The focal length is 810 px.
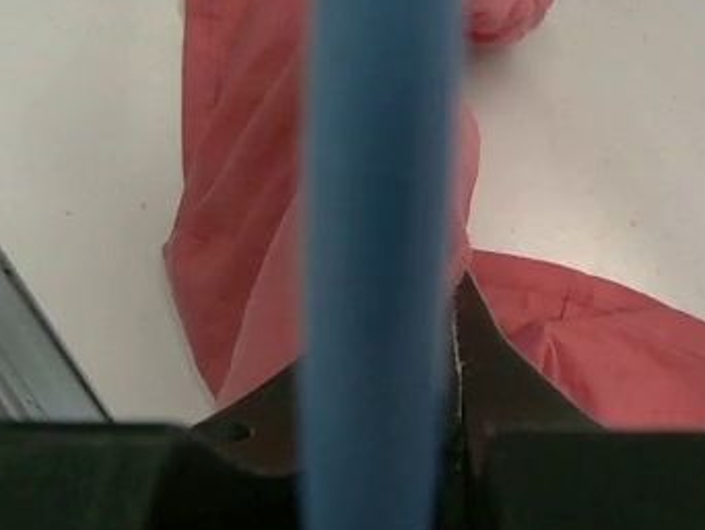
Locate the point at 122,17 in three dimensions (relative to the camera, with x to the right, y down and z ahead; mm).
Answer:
(-135, -147, 487)

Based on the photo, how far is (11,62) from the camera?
477mm

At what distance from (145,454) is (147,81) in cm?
46.7

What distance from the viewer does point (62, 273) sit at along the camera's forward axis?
44.1 cm

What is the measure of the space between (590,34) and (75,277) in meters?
0.34

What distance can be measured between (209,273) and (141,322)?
1.71 inches

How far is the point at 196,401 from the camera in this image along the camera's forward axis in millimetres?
424

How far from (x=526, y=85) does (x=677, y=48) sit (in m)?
0.11

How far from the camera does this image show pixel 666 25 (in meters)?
0.50

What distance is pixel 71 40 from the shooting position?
18.96 inches

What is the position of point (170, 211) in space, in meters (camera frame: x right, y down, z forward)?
(-0.097, -0.030, 0.453)

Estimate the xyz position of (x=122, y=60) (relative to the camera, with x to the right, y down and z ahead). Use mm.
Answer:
(-132, -119, 479)

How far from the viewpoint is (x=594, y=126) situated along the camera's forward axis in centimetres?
47.3

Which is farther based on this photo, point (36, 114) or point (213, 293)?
point (36, 114)

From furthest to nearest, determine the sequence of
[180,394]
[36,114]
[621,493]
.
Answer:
[36,114] > [180,394] > [621,493]

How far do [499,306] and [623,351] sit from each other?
0.07 metres

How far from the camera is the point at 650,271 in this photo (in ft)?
1.47

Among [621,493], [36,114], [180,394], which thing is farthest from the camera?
[36,114]

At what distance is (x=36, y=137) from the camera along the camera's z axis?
0.46 meters

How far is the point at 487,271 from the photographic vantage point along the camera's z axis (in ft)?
1.45

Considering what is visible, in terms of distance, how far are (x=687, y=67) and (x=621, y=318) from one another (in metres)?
0.18

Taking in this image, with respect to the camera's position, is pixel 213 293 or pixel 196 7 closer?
pixel 213 293
